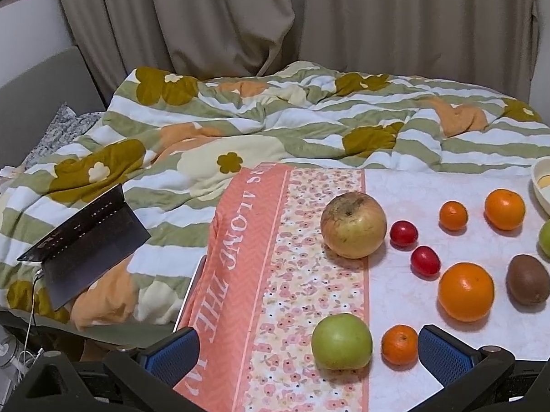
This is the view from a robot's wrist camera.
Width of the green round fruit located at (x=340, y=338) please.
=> It measures about 4.9 cm.
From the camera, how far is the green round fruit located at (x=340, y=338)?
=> Close to 26.3 cm.
